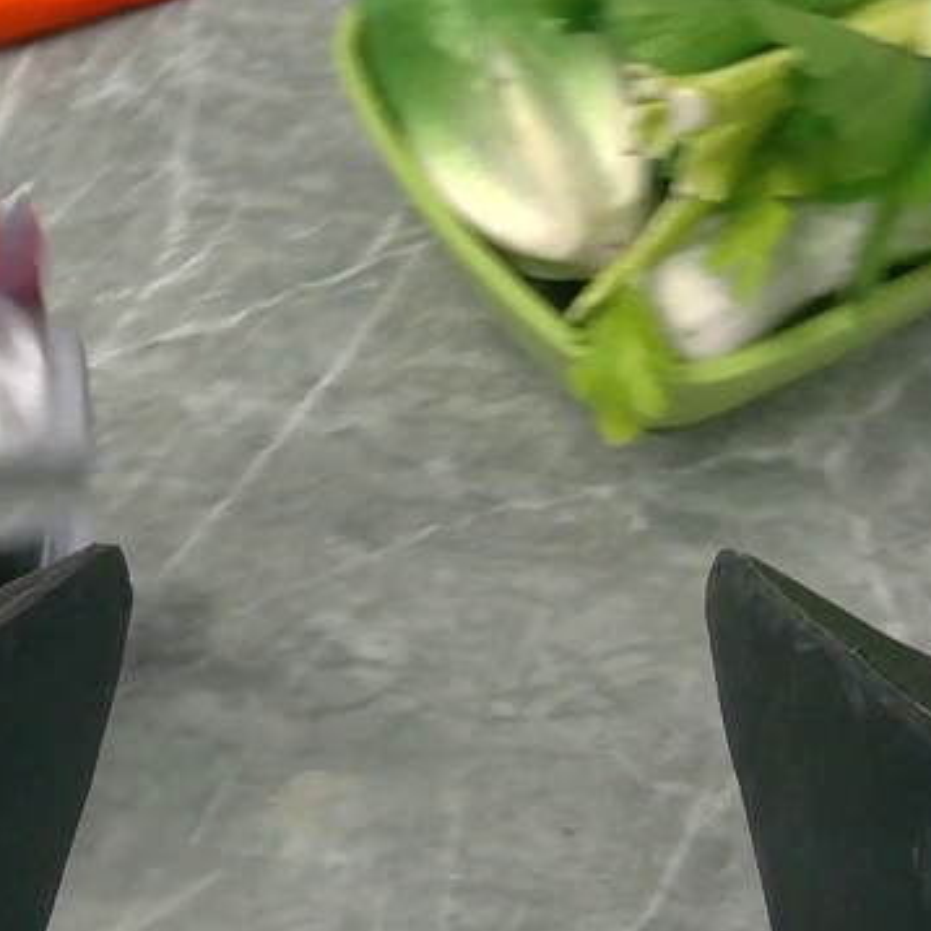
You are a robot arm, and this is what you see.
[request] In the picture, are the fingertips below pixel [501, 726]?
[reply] No
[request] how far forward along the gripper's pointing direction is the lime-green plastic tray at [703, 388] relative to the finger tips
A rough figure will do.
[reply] Around 17 centimeters
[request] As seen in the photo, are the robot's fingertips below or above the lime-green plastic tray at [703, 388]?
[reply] Below
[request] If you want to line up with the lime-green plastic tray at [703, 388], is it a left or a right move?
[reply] Right
